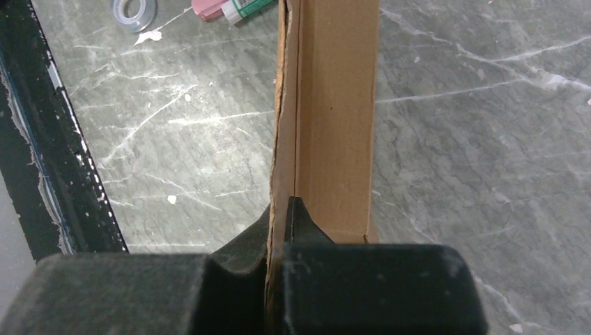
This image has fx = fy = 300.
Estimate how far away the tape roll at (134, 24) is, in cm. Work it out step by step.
Actual size: about 4.6 cm
Opposite edges: (113, 16), (154, 16)
Size in pixels = 154 - 113 = 41 px
Distance = focal length * actual size / size in pixels = 300 * 4.6 / 41 = 33.7 cm
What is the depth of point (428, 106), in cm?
26.5
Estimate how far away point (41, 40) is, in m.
0.35
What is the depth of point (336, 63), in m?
0.19
